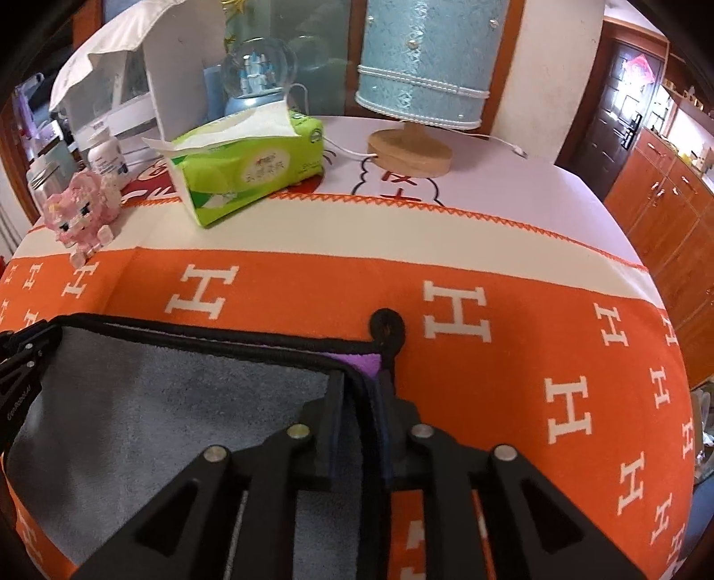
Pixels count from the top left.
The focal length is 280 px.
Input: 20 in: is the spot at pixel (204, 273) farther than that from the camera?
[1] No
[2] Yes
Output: [1]
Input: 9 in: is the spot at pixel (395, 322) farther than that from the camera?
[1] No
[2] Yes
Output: [1]
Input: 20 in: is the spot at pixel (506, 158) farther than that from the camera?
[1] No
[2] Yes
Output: [1]
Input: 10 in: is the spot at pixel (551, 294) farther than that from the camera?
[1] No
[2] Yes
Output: [1]
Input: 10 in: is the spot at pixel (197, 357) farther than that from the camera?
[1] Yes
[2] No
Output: [2]
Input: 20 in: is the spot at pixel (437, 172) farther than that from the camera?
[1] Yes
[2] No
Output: [2]
